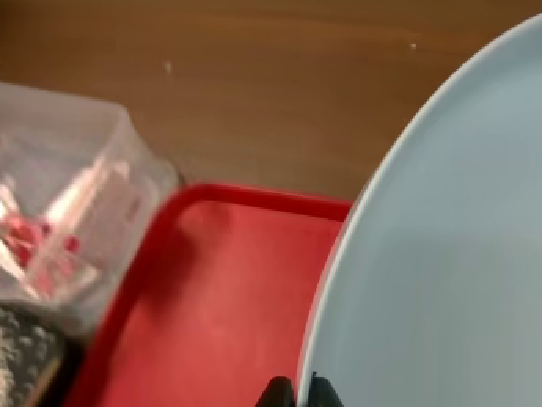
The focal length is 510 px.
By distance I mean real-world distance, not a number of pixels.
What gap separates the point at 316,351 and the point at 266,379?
1.022 feet

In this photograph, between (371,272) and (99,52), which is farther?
(99,52)

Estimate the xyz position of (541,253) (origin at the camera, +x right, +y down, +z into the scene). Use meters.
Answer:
(0.060, 0.011, 0.108)

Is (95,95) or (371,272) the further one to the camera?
(95,95)

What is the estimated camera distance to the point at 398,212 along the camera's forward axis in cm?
9.5

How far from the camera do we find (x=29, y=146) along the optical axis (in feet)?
2.052

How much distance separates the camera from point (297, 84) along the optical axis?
52.9 cm

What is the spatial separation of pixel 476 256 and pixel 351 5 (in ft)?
1.571

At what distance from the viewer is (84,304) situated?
1.554ft

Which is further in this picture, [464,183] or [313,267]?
[313,267]

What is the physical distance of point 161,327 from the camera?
0.439m

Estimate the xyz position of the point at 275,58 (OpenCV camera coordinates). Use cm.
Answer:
(0.6, -15.7, 55.9)

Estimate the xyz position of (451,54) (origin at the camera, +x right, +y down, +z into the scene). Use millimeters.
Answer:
(172, -141, 476)

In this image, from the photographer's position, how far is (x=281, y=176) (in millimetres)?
476

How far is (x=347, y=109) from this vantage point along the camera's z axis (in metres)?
0.488

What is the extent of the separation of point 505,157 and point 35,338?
484 mm

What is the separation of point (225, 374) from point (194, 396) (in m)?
0.030

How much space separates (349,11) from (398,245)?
0.491 metres

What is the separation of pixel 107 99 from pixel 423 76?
372 mm

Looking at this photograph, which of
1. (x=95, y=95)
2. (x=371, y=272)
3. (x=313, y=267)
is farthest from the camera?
(x=95, y=95)

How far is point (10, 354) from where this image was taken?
0.484 metres

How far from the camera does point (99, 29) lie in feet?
2.332

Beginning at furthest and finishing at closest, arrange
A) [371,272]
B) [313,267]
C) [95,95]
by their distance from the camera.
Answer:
1. [95,95]
2. [313,267]
3. [371,272]
